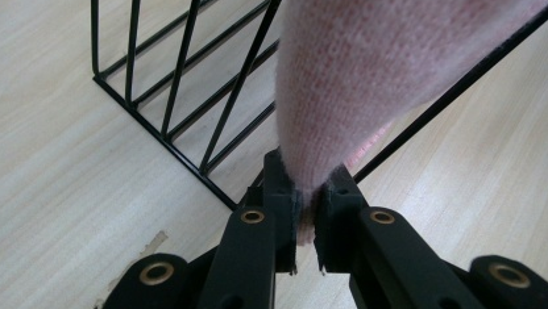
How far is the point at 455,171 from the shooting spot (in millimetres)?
200

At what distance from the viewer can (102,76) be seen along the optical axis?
0.187 m

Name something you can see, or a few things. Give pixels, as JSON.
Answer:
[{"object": "pink knit", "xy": [391, 75]}]

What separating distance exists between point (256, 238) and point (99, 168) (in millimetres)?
148

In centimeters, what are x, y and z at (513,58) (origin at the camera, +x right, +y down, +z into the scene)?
(20.3, -8.2, 24.1)

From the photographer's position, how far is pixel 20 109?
17.7 cm

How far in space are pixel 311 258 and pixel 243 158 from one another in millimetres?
74

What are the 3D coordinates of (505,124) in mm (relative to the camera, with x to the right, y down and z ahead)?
(178, -23, 219)

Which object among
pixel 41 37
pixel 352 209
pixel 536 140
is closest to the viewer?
pixel 352 209

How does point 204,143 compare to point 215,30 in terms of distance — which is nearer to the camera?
point 204,143

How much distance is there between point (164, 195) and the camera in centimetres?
17.1

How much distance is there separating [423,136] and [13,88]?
27.7 centimetres

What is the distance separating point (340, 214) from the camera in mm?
76

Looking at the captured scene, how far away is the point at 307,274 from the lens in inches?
6.59

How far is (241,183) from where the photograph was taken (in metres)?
0.179

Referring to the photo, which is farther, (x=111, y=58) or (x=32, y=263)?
(x=111, y=58)

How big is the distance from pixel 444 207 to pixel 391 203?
3.8 cm

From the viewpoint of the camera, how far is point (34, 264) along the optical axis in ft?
0.497
